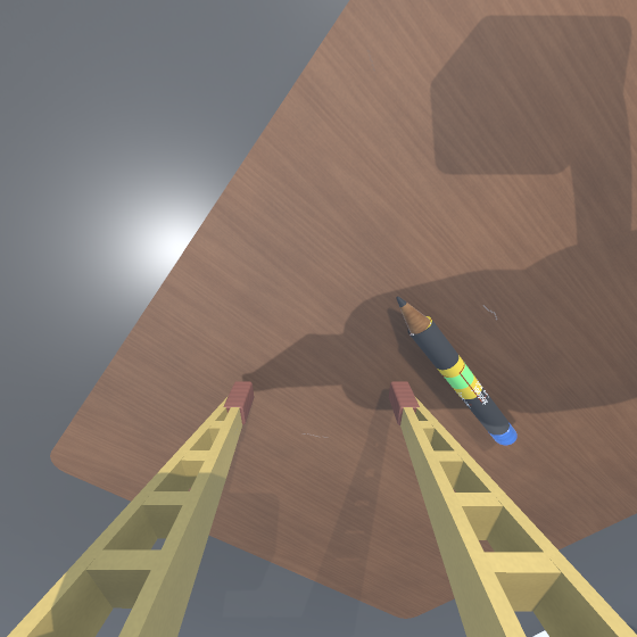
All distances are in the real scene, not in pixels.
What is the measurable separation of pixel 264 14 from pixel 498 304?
0.411 feet

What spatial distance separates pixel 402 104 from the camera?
8.3 centimetres

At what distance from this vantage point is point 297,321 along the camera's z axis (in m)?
0.112

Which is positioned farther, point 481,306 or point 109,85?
point 481,306

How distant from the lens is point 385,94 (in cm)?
8.2

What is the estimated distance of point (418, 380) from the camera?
125 millimetres

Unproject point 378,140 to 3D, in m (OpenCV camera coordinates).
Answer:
(0.019, -0.058, 0.087)

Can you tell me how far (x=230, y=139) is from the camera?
0.087 metres

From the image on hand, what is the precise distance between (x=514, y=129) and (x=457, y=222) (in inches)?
1.22

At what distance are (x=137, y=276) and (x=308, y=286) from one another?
2.67 inches

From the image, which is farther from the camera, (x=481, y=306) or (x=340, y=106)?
(x=481, y=306)

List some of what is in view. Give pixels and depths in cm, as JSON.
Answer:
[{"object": "pen", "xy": [456, 373], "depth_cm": 11.1}]

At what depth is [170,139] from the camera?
0.284 feet

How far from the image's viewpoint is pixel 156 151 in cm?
8.8

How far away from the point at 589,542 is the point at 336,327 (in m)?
0.243

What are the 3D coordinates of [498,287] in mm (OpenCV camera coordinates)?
(73, -13, 107)

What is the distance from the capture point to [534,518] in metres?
0.170
